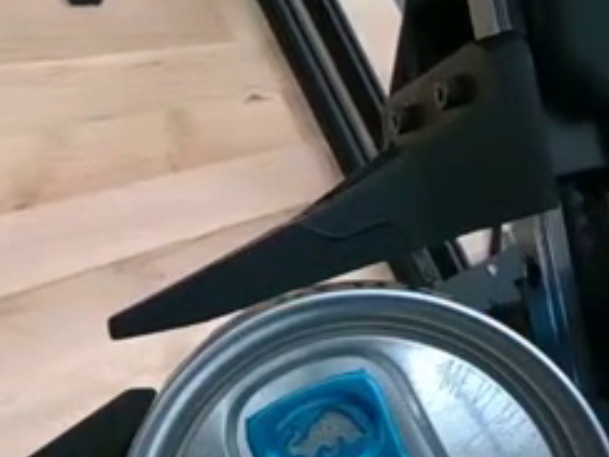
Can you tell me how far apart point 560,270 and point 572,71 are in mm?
38

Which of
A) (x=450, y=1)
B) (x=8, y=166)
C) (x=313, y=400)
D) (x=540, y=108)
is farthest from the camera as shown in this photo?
(x=8, y=166)

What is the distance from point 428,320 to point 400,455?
14 mm

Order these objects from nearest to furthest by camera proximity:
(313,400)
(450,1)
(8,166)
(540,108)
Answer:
1. (313,400)
2. (540,108)
3. (450,1)
4. (8,166)

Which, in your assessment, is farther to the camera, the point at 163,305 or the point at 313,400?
the point at 163,305

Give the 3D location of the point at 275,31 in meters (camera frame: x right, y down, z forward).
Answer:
(-0.024, -0.162, 0.681)

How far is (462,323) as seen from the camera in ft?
0.27

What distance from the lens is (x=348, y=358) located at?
8.2 cm

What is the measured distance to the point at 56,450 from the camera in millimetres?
82

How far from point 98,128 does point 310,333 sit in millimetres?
472

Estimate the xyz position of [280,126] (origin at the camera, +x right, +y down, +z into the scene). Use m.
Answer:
(-0.019, -0.079, 0.639)

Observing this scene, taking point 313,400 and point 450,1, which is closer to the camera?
point 313,400

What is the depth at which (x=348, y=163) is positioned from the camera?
662 mm

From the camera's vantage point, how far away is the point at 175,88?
23.08 inches

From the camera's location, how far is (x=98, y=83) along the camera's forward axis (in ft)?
1.78

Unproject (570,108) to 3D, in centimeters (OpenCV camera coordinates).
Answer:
(4.4, -2.0, 13.6)

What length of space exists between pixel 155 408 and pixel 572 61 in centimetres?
8.9

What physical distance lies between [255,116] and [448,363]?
0.56 metres

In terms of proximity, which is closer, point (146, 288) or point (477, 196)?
point (477, 196)

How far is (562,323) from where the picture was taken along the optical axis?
150 millimetres

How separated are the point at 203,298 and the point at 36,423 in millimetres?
325

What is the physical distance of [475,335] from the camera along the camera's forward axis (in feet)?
0.27

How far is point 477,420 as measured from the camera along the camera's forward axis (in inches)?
3.20
